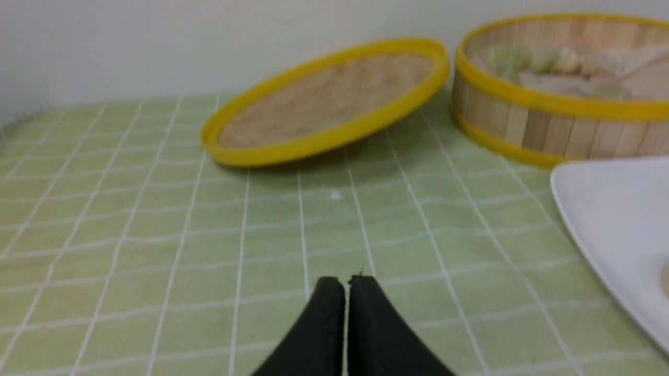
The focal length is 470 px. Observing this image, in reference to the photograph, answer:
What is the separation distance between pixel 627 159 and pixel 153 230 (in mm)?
388

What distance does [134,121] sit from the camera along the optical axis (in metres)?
0.545

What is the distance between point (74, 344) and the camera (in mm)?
295

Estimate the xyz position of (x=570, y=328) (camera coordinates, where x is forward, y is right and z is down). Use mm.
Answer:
(280, 138, 80)

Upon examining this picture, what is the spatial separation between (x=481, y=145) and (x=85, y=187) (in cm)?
37.4

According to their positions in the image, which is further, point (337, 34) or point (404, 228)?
point (337, 34)

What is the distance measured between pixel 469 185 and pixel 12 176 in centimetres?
43.2

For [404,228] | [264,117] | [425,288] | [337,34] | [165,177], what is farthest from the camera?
[337,34]

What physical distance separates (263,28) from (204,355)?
403 millimetres

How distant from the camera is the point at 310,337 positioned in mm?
85

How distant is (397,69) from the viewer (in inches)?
19.96

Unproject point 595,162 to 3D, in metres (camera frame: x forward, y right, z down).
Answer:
(0.381, 0.208, -0.025)

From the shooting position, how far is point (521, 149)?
1.383ft

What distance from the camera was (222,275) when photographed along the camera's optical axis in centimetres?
33.6

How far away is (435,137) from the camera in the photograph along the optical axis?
18.77 inches

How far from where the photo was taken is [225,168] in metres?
0.450

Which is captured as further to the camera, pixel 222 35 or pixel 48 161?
pixel 222 35

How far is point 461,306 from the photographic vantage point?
0.983 ft

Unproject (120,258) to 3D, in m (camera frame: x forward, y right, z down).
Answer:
(0.357, -0.163, 0.049)

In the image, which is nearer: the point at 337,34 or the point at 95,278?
the point at 95,278

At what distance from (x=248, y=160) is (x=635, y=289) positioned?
0.971 feet

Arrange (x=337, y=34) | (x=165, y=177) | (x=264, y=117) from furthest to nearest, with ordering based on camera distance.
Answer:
(x=337, y=34) → (x=264, y=117) → (x=165, y=177)

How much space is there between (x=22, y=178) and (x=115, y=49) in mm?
192
